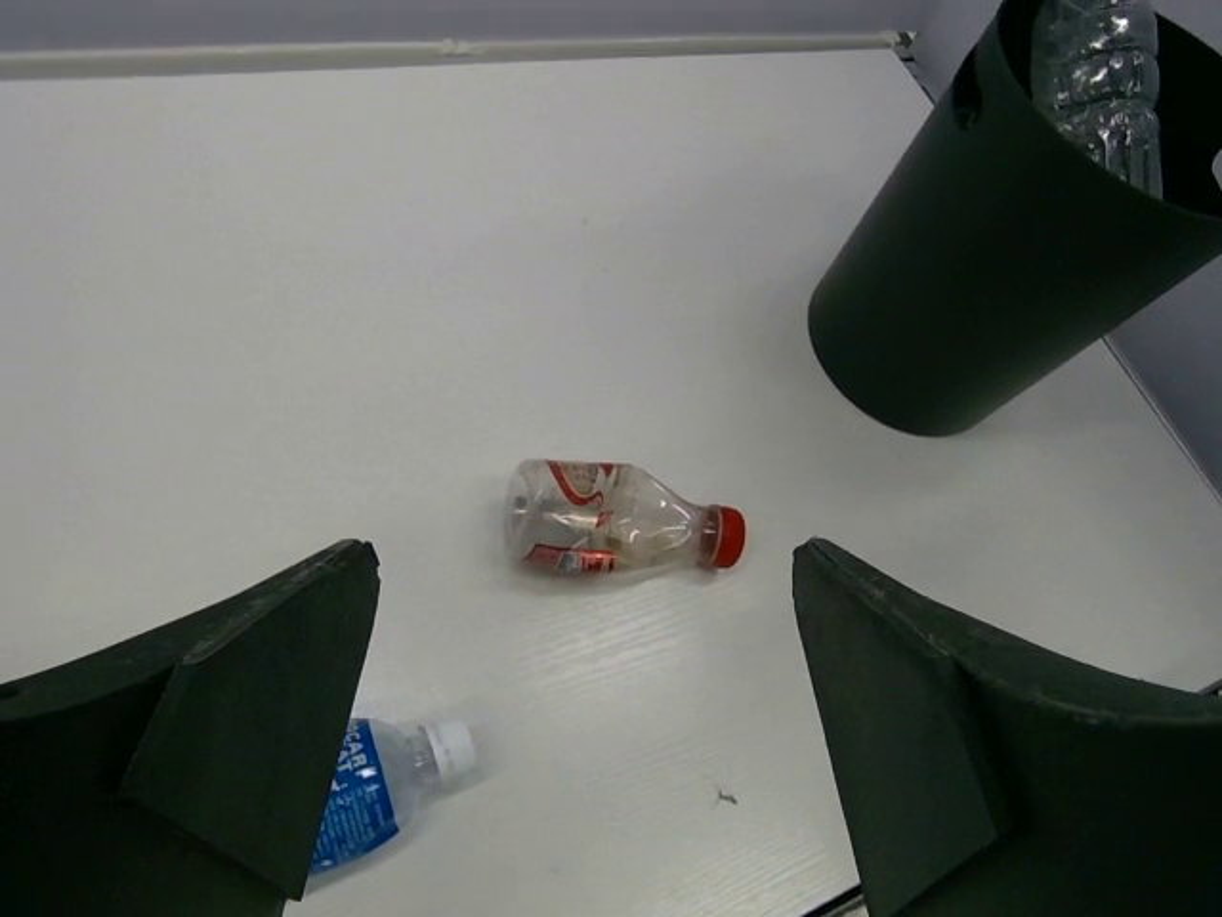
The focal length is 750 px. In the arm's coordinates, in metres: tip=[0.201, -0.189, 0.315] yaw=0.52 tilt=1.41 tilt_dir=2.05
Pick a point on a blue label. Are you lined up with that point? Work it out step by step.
Blue label: pixel (358, 820)
Spot straight below the gripper: (475, 766)
Error right in the picture ≈ -0.054 m
Error up in the picture ≈ -0.032 m
Picture right, in the arm's axes = (cos(yaw), sin(yaw)) = (cos(0.52), sin(0.52)) = (0.868, 0.497)
Picture up, in the arm's axes = (-sin(yaw), cos(yaw)) = (-0.497, 0.868)
Move = error right × picture right + error up × picture up = -0.054 × (0.868, 0.497) + (-0.032) × (-0.497, 0.868) = (-0.031, -0.055) m
Target = tip + move = (0.201, -0.189) + (-0.031, -0.055) = (0.170, -0.244) m
Length of the move = √((-0.031)² + (-0.055)²) = 0.063 m
Lined up (within 0.02 m)? 0.063 ≥ 0.02, so no
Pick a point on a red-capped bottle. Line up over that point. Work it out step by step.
Red-capped bottle: pixel (579, 516)
Spot straight below the gripper: (475, 766)
Error right in the picture ≈ 0.044 m
Error up in the picture ≈ 0.131 m
Picture right, in the arm's axes = (cos(yaw), sin(yaw)) = (cos(0.52), sin(0.52)) = (0.868, 0.497)
Picture up, in the arm's axes = (-sin(yaw), cos(yaw)) = (-0.497, 0.868)
Move = error right × picture right + error up × picture up = 0.044 × (0.868, 0.497) + 0.131 × (-0.497, 0.868) = (-0.027, 0.136) m
Target = tip + move = (0.201, -0.189) + (-0.027, 0.136) = (0.174, -0.053) m
Length of the move = √((-0.027)² + 0.136²) = 0.139 m
Lined up before moving (within 0.02 m)? 0.139 ≥ 0.02, so no
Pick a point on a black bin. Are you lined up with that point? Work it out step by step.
Black bin: pixel (999, 253)
Spot straight below the gripper: (475, 766)
Error right in the picture ≈ 0.267 m
Error up in the picture ≈ 0.264 m
Picture right, in the arm's axes = (cos(yaw), sin(yaw)) = (cos(0.52), sin(0.52)) = (0.868, 0.497)
Picture up, in the arm's axes = (-sin(yaw), cos(yaw)) = (-0.497, 0.868)
Move = error right × picture right + error up × picture up = 0.267 × (0.868, 0.497) + 0.264 × (-0.497, 0.868) = (0.101, 0.362) m
Target = tip + move = (0.201, -0.189) + (0.101, 0.362) = (0.302, 0.173) m
Length of the move = √(0.101² + 0.362²) = 0.376 m
Lined up (within 0.02 m)? 0.376 ≥ 0.02, so no
